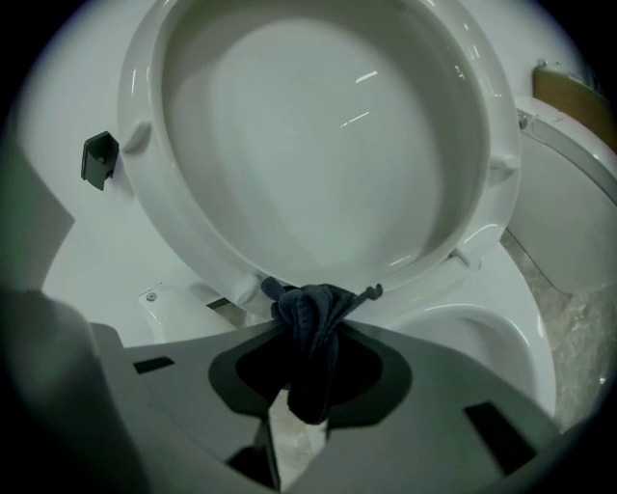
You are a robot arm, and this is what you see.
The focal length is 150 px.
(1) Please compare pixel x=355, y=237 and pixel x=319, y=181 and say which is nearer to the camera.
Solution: Pixel x=319, y=181
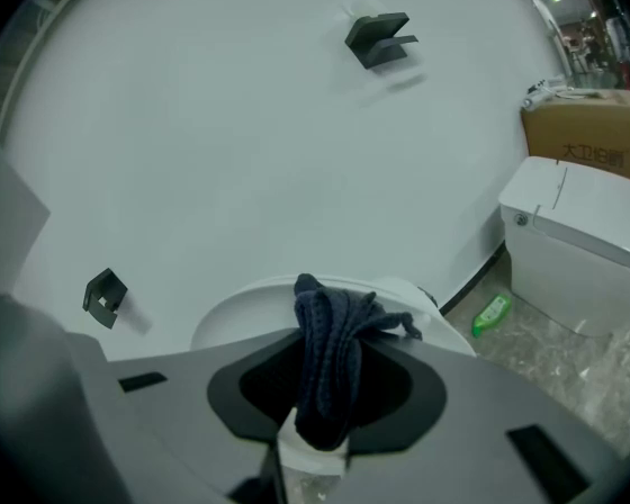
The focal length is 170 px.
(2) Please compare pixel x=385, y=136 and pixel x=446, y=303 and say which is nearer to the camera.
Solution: Pixel x=385, y=136
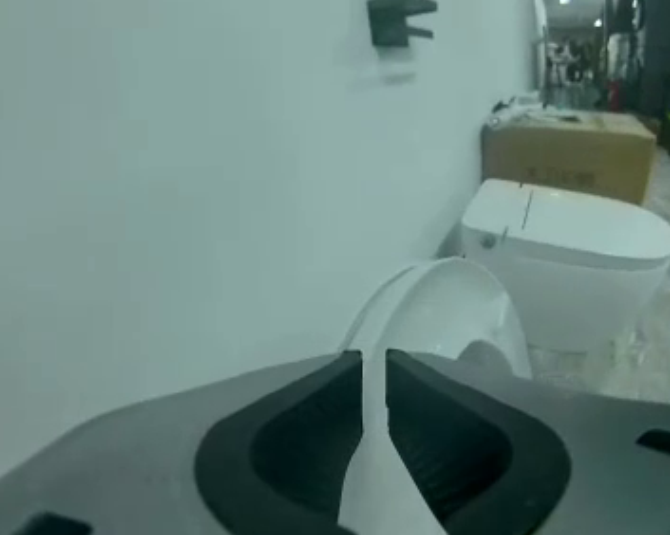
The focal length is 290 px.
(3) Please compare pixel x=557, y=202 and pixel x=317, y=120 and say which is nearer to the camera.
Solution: Pixel x=317, y=120
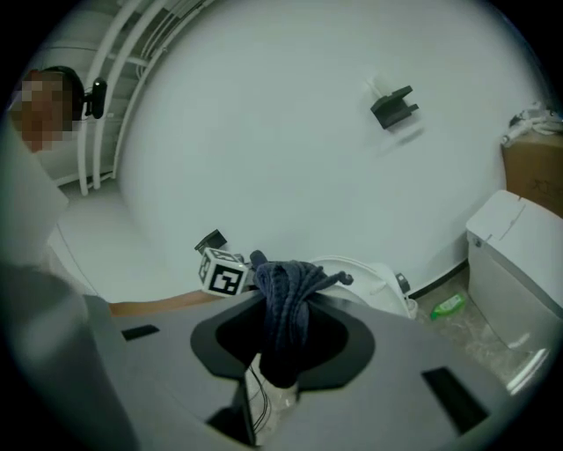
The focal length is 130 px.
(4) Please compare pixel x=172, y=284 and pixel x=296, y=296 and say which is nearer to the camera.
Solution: Pixel x=296, y=296
